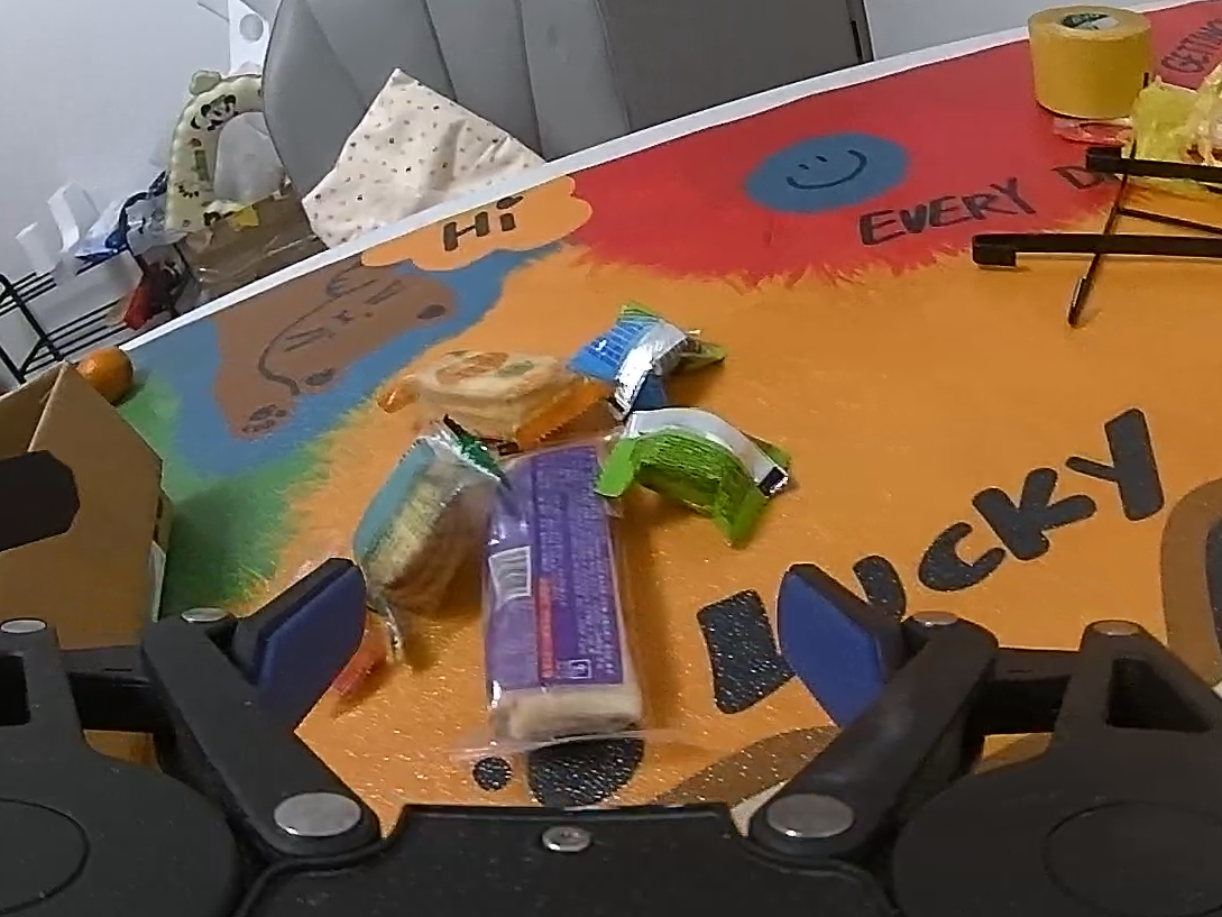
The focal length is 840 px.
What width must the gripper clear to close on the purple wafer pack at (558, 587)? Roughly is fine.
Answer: Just about 4 cm.
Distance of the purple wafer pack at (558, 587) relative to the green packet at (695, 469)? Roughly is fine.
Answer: roughly 6 cm
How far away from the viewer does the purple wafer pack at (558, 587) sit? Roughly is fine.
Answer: Somewhere near 25 cm.
